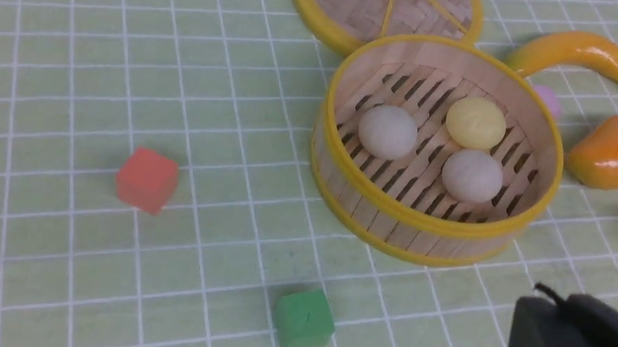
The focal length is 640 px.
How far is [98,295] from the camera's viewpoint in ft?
1.549

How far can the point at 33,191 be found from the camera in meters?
0.511

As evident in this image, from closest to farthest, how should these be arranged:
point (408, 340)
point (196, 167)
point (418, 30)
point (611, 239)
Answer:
point (408, 340) → point (196, 167) → point (611, 239) → point (418, 30)

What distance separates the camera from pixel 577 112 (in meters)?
0.716

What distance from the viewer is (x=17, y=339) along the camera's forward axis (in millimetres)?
442

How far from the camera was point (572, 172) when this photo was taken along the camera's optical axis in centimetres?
63.4

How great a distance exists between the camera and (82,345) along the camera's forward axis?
0.449 m

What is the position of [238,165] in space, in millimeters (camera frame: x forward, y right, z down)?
(569, -63, -8)

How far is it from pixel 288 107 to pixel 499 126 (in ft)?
0.651

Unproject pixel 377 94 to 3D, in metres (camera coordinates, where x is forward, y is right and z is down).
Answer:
(0.621, 0.067, -0.077)

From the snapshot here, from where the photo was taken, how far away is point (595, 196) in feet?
2.112

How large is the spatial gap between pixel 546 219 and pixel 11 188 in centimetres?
47.5

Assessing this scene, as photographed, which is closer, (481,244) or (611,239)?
(481,244)

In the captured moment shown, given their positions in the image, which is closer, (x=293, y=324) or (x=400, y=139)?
(x=293, y=324)

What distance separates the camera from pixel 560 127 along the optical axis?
697mm

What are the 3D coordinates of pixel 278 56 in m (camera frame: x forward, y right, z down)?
(0.660, -0.031, -0.120)

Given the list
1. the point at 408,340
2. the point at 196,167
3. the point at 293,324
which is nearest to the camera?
the point at 293,324

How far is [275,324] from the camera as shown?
48.8 cm

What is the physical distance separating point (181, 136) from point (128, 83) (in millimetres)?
77

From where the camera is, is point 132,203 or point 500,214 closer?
point 132,203

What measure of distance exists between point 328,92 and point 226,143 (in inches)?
4.09

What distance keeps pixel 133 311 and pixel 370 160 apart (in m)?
0.239

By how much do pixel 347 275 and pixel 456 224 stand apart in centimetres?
9.8
